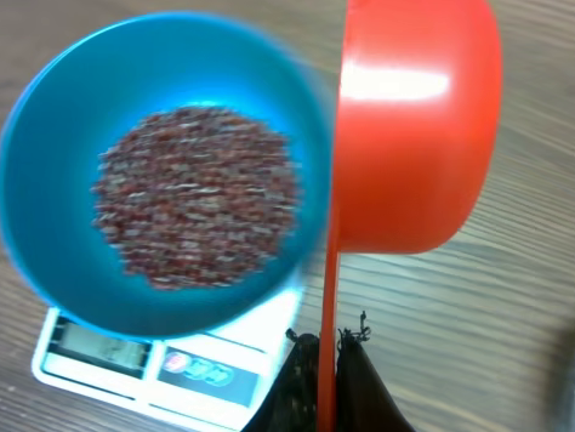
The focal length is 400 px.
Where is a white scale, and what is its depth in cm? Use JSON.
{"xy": [193, 381], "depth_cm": 25.5}
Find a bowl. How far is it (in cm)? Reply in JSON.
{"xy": [166, 61], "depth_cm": 23.0}
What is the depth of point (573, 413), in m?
0.281
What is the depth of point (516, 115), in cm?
31.8
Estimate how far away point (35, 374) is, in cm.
25.3
